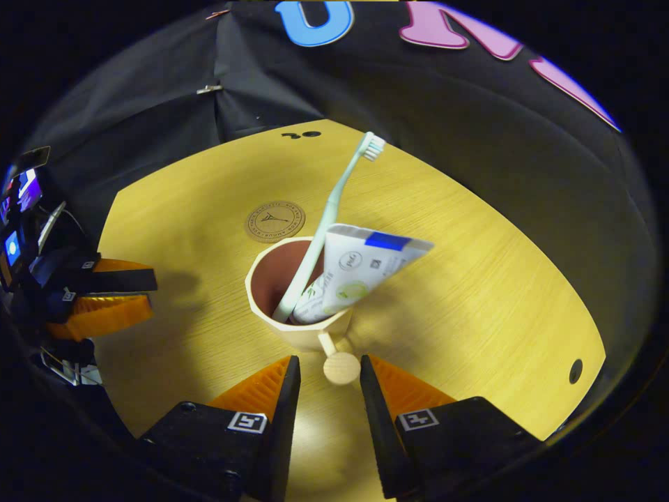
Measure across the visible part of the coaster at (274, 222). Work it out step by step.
Physical size ≈ 9.0 cm
Opposite edges: (246, 230), (303, 211)
Size in pixels = √((303 − 246)² + (230 − 211)²) = 60 px
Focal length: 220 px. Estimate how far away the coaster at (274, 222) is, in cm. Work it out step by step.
Distance from the camera = focal length × physical size ÷ size in pixels = 220 × 9.0 ÷ 60 = 33.0 cm
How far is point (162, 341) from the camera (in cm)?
20.0
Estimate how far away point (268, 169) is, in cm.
42.0
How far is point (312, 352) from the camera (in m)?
0.195
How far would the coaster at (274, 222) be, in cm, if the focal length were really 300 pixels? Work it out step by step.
Distance from the camera = focal length × physical size ÷ size in pixels = 300 × 9.0 ÷ 60 = 45.0 cm
